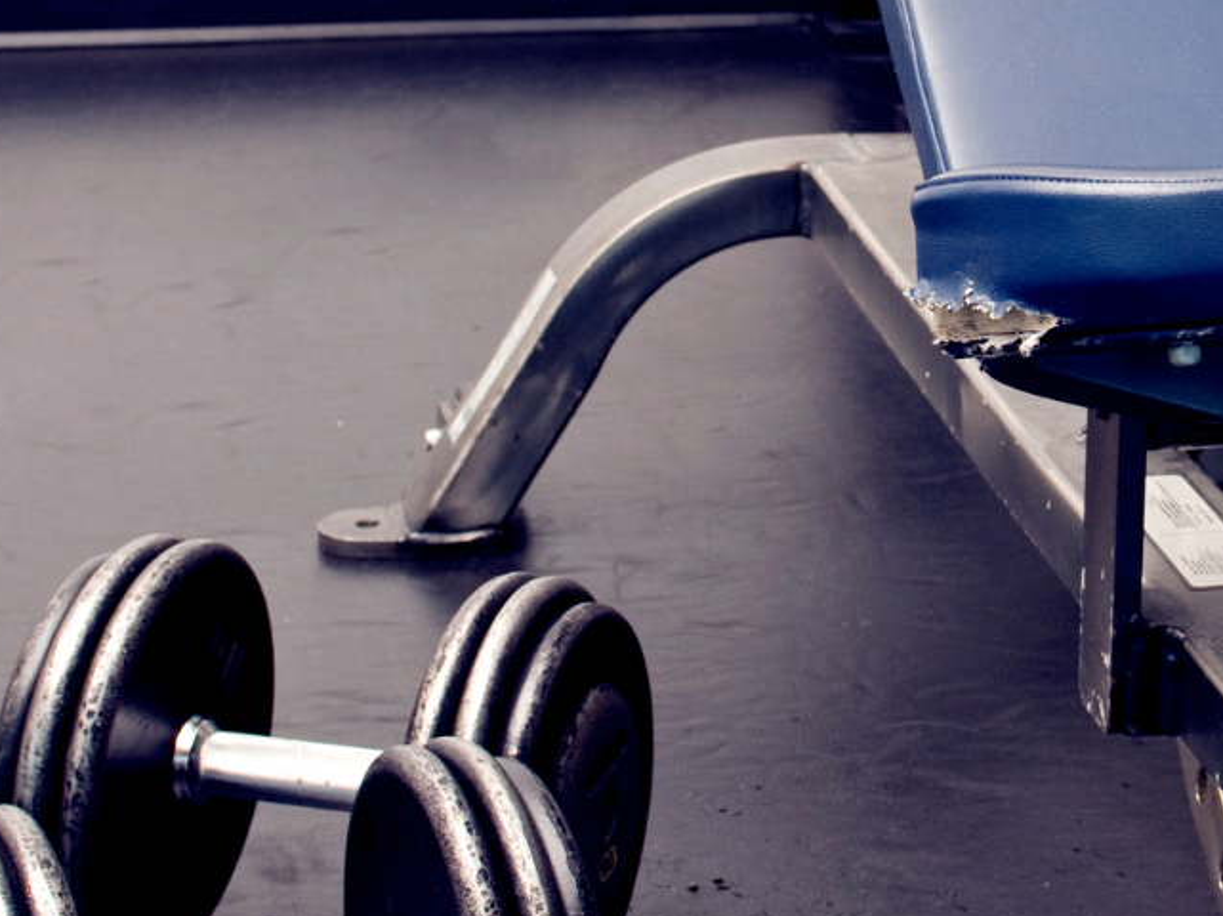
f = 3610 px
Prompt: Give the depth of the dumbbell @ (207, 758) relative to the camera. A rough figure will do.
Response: 1.7m.

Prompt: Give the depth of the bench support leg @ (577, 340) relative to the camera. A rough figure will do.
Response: 2.1m.

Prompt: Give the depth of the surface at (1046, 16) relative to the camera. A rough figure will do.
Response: 1.8m.

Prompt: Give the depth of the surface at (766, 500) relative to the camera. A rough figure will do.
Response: 2.3m.

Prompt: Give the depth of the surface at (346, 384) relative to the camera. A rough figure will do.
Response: 2.5m.

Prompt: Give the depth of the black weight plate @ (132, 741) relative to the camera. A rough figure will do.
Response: 1.7m.

